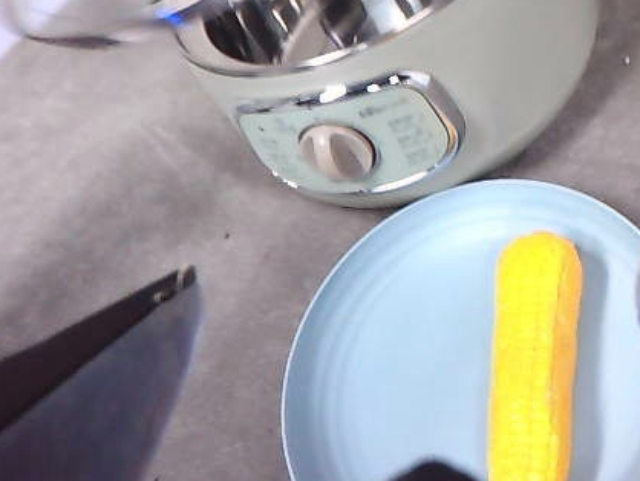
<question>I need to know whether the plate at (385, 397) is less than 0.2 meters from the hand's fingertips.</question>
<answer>no</answer>
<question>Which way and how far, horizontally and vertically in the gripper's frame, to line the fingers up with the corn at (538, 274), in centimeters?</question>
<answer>5.4 centimeters to the right, 9.7 centimeters down</answer>
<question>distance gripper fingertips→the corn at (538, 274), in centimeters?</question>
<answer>approx. 19.6 centimeters</answer>
